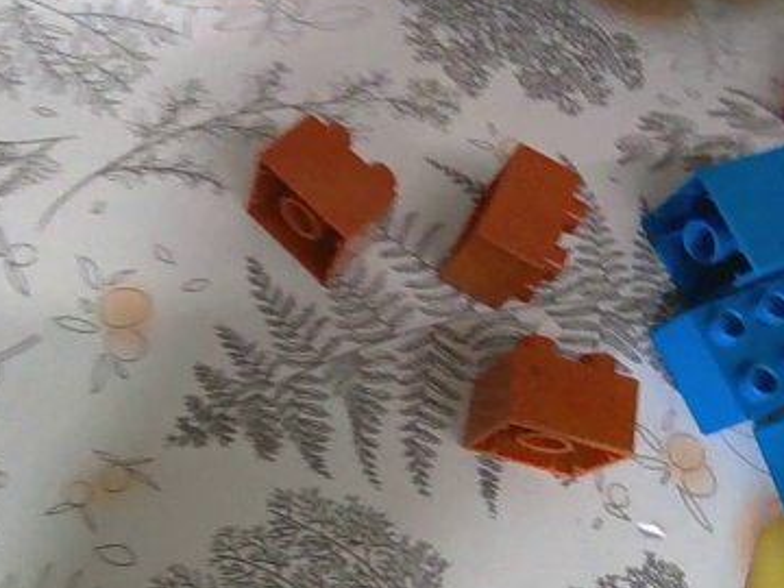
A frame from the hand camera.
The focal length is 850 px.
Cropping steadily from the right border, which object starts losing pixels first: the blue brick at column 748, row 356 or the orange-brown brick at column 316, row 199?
the blue brick
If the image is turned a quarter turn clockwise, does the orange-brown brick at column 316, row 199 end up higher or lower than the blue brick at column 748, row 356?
higher
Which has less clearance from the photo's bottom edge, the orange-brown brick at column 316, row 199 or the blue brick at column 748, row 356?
the blue brick
